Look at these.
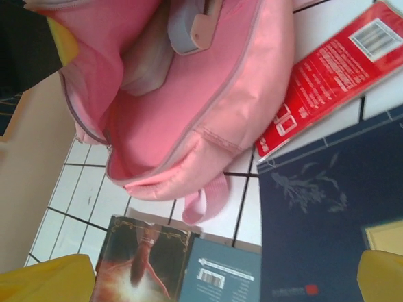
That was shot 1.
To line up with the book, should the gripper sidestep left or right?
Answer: Right.
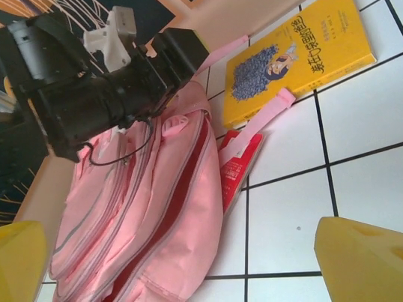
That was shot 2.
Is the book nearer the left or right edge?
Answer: Right.
